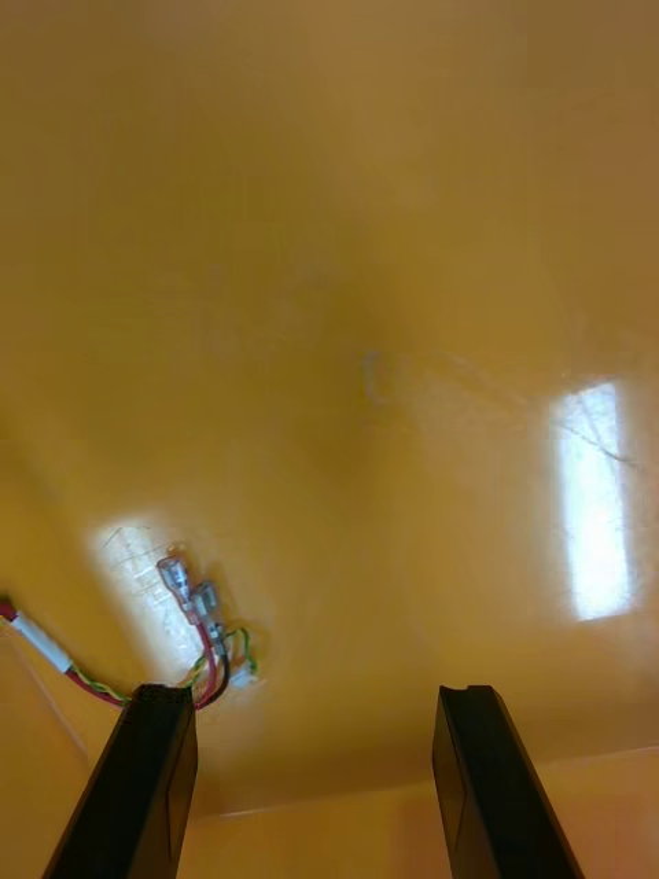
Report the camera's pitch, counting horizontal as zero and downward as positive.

68 deg

